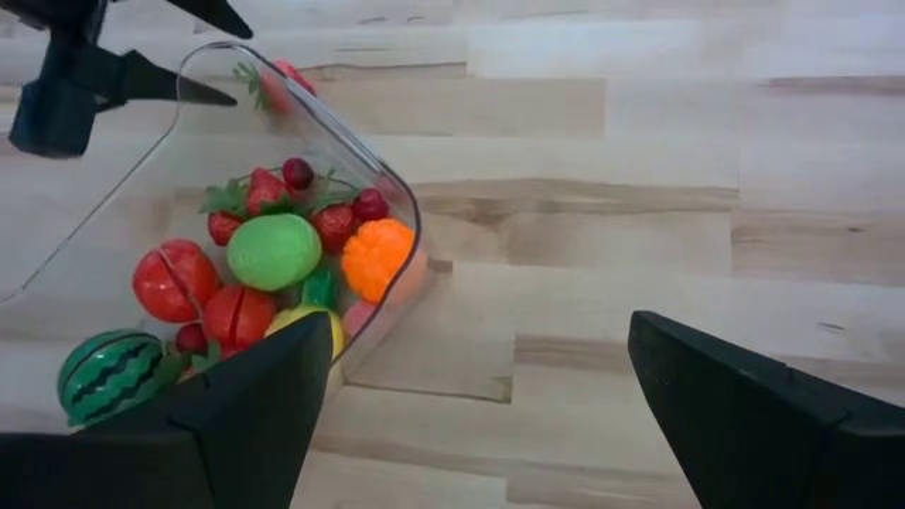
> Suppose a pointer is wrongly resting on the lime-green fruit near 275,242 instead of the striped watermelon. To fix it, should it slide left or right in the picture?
left
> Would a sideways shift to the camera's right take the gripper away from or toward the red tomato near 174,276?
away from
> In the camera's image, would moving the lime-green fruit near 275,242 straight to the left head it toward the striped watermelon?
yes
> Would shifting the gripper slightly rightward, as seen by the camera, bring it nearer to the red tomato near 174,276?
no
